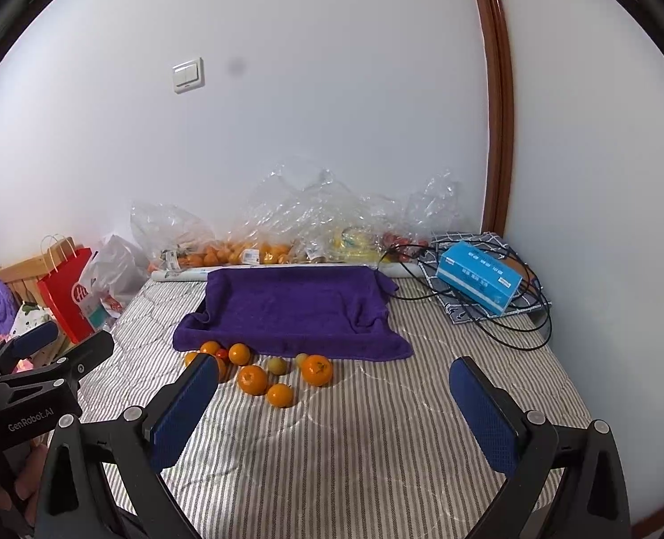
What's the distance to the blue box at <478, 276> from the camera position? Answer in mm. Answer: Somewhere near 442 millimeters.
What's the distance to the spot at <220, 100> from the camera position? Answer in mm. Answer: Somewhere near 555 millimeters.
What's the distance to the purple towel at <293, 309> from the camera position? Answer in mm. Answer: Somewhere near 504 millimeters.
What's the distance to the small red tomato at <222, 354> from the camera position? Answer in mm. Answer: Somewhere near 392 millimeters.
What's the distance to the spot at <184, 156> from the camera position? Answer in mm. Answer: Somewhere near 620 millimeters.
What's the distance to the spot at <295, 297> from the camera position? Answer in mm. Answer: Somewhere near 538 millimeters.
